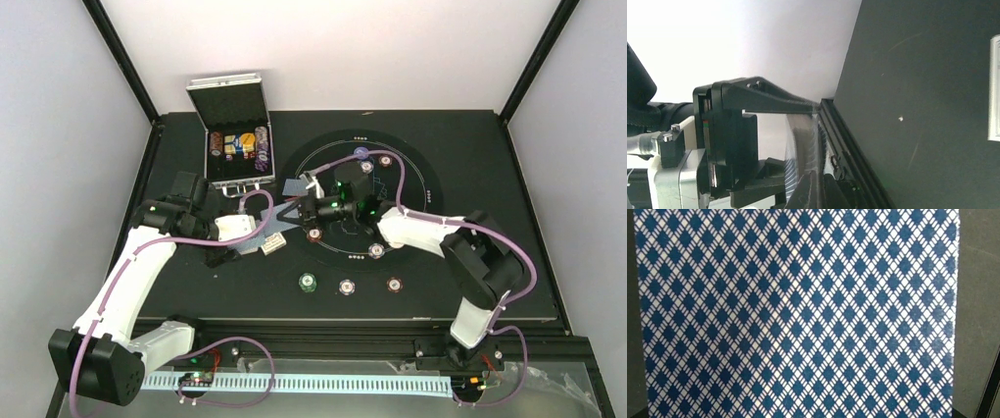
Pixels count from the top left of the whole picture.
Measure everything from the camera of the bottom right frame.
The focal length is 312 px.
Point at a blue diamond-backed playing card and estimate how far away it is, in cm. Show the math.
Pixel: (796, 307)
Edges: (640, 305), (955, 301)
Span in the image = sqrt((955 - 640)**2 + (305 - 301)**2) = 315 px
Actual span ~ 6.2 cm
Depth = focal length * actual span / span in the image = 312 * 6.2 / 315 = 6.1 cm
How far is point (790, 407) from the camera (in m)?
0.064
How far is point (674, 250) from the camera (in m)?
0.060
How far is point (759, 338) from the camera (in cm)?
6.2
